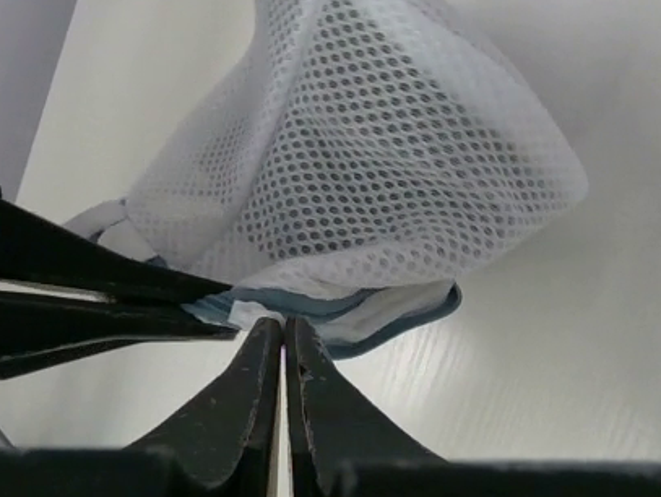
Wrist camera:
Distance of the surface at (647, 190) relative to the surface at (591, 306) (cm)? Approximately 5.3 cm.
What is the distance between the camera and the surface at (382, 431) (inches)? Somewhere near 3.3 in.
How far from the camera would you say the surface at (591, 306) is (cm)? Approximately 27.3 cm.
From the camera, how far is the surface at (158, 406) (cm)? I'd estimate 43.8 cm.
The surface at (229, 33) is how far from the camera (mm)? It's roughly 462 mm from the lens.
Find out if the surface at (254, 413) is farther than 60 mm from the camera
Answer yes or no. Yes.
